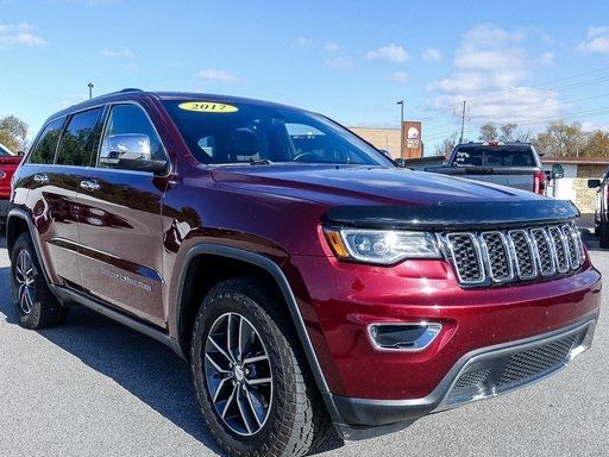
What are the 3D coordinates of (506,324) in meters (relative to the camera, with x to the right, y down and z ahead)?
(0.82, 0.39, 2.52)

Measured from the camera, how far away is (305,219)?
2.54 metres

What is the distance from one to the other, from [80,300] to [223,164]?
1.78 meters

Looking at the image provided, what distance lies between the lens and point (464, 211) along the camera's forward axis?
258cm

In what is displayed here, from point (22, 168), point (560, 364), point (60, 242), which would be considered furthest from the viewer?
point (22, 168)

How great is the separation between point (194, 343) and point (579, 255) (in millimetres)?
1999

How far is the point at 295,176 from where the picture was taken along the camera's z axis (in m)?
3.05

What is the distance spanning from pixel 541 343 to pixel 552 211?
652 mm

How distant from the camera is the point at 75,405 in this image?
3.63 m

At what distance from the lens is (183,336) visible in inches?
131

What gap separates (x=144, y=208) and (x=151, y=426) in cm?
119

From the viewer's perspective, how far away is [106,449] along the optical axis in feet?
10.0

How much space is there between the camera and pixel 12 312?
19.9ft

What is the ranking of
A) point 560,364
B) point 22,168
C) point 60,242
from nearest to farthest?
point 560,364
point 60,242
point 22,168

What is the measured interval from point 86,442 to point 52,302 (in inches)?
92.4

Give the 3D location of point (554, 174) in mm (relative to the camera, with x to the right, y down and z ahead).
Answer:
(4978, -1075, 12428)

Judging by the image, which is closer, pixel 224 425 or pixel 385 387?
pixel 385 387

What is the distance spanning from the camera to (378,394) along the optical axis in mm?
2431

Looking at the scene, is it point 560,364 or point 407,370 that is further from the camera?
point 560,364

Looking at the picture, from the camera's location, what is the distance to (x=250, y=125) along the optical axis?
4.00m

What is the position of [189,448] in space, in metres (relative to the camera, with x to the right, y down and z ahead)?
(-0.57, 1.09, 3.07)

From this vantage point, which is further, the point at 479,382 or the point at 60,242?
the point at 60,242

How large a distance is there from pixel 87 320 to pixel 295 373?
12.0 ft
